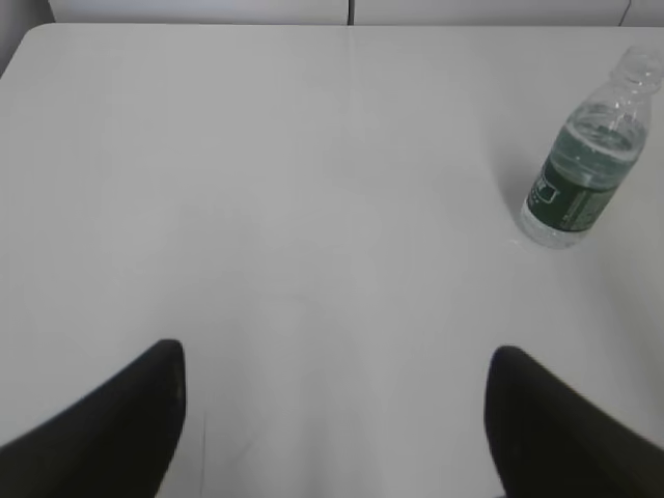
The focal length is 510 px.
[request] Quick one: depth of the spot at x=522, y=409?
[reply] It's roughly 97mm from the lens.
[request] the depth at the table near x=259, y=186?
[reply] I'd say 480mm.
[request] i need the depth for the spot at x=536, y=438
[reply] About 92mm from the camera.
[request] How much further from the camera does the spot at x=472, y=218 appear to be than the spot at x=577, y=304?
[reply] Around 60mm deeper.
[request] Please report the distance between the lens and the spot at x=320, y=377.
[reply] Somewhere near 355mm.
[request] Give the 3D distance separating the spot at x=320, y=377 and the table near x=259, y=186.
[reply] I get 200mm.
